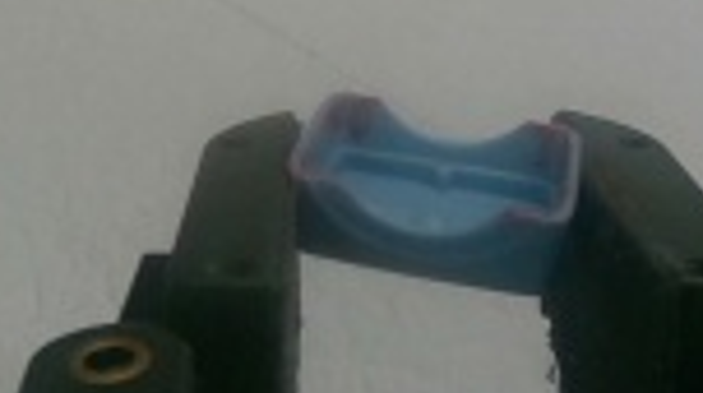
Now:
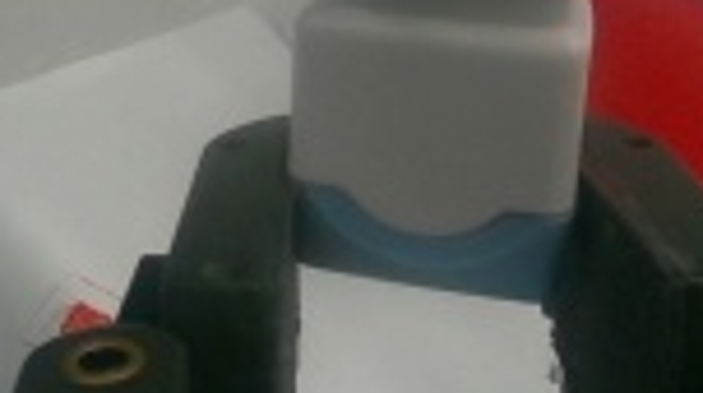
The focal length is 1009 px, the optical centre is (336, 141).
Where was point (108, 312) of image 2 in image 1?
out of view
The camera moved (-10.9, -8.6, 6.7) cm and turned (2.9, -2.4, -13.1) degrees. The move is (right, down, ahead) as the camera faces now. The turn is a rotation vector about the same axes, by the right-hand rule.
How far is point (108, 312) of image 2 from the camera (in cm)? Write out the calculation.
Match in image 1: out of view, so can't triangulate
Depth ~ 14.8 cm
